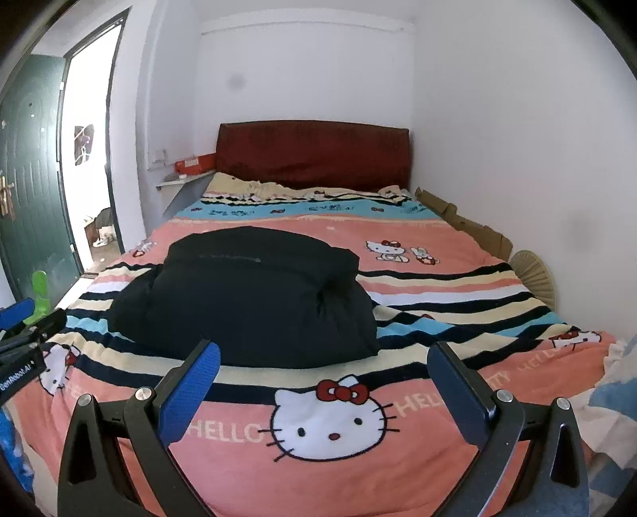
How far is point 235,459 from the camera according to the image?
8.48 inches

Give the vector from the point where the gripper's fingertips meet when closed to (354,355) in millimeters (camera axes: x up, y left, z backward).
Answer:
(-96, -47, -239)

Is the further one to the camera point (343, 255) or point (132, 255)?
point (132, 255)

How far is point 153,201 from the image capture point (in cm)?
128.5

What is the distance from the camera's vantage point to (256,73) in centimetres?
139.9

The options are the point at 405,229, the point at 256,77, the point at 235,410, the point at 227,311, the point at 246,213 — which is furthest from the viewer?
the point at 256,77

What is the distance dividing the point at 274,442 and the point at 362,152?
1.78m

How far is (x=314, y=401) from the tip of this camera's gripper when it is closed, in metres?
0.23

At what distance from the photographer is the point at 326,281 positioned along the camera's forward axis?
18.39 inches

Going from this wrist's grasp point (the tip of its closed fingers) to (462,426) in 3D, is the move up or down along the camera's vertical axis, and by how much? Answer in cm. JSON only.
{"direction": "down", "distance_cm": 2.1}

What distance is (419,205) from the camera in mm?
1313

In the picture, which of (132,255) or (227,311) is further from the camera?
(132,255)

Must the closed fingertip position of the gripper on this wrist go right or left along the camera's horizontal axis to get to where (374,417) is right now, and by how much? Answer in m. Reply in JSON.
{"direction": "right", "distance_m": 0.064}

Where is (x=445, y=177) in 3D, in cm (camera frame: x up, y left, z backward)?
(54.6, -70.6, -123.2)

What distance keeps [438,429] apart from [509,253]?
2.616 ft

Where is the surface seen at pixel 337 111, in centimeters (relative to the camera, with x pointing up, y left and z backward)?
(121.3, -10.2, -158.1)

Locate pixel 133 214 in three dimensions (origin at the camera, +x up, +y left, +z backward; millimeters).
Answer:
(358, 1213, -1180)

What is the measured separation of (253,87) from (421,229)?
5.352 ft

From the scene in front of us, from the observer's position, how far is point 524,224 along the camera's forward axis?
0.66 meters

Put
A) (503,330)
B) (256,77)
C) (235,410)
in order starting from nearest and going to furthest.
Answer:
(235,410) < (503,330) < (256,77)

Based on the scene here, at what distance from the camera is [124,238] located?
48.88 inches

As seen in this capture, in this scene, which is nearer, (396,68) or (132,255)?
(132,255)

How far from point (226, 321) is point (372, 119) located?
185.0 cm

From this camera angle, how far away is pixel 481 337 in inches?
15.55

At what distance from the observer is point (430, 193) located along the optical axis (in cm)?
143.9

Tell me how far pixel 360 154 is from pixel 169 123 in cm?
141.8

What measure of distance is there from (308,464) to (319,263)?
13.85 inches
